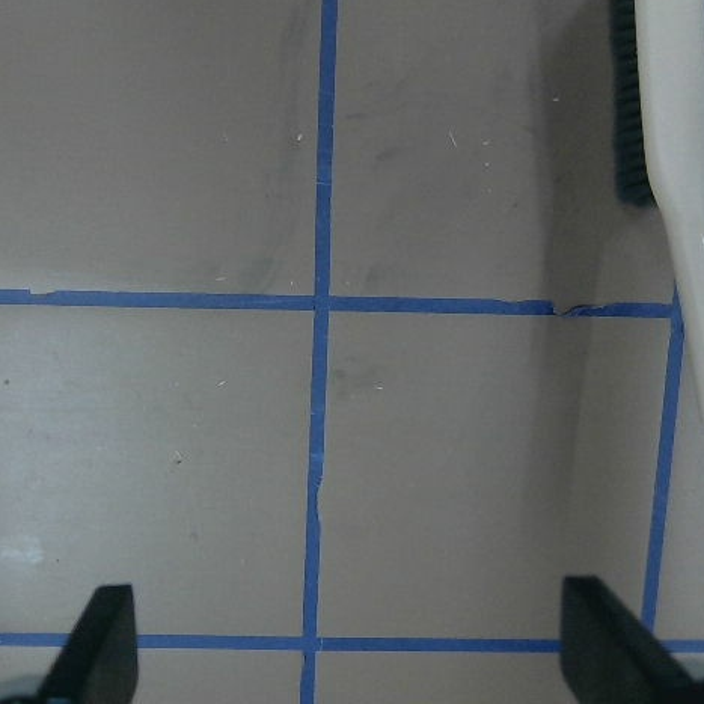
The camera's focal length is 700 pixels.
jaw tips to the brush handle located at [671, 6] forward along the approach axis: 10 in
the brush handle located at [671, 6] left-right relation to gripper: Right
